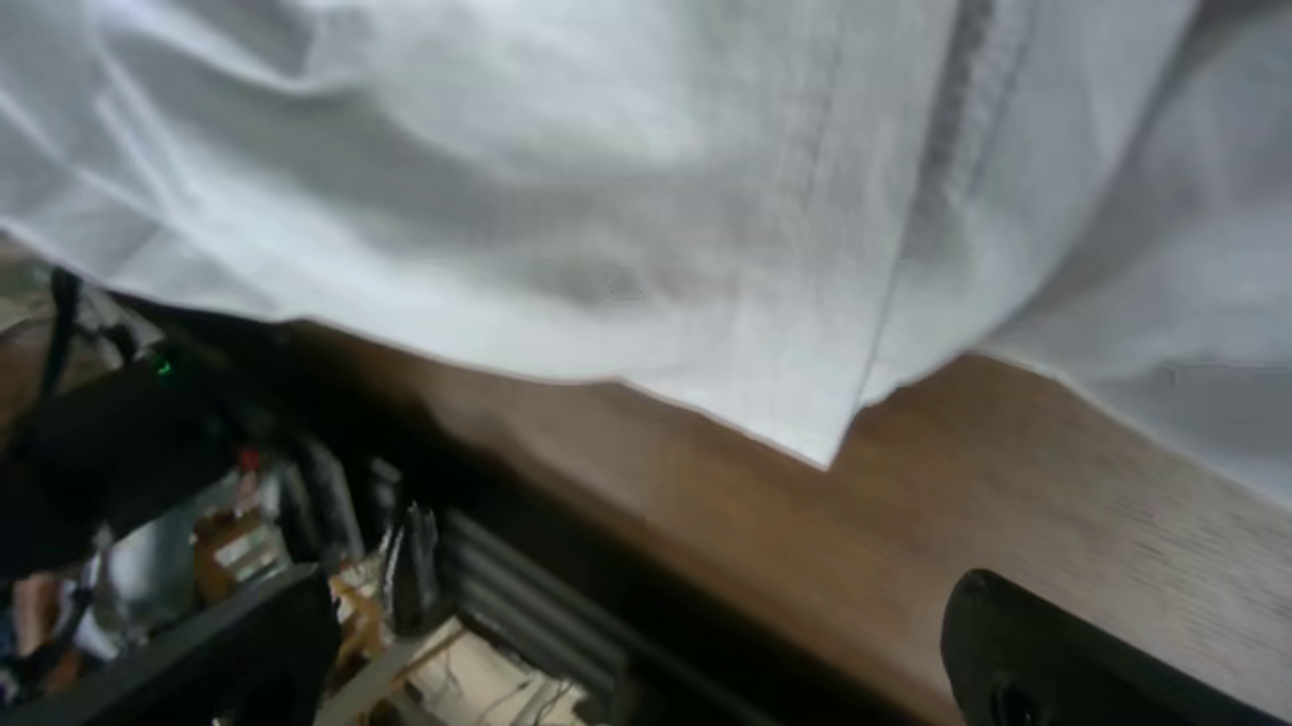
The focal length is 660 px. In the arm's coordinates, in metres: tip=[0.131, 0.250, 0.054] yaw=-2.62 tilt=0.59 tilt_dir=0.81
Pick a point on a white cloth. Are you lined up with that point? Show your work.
White cloth: at (531, 222)
Spot straight below the gripper: (805, 384)
Offset right in the picture ≈ -0.048 m
Offset up in the picture ≈ 0.035 m
Picture right, in the arm's axes = (cos(yaw), sin(yaw)) = (cos(-2.62), sin(-2.62)) = (-0.867, -0.498)
Picture up, in the arm's axes = (-sin(yaw), cos(yaw)) = (0.498, -0.867)
Move = offset right · picture right + offset up · picture up = -0.048 · (-0.867, -0.498) + 0.035 · (0.498, -0.867) = (0.059, -0.006) m
Goal = tip + move = (0.131, 0.250) + (0.059, -0.006) = (0.190, 0.244) m
Distance to move = √(0.059² + (-0.006)²) = 0.059 m
Lined up (within 0.02 m)? 0.059 ≥ 0.02, so no
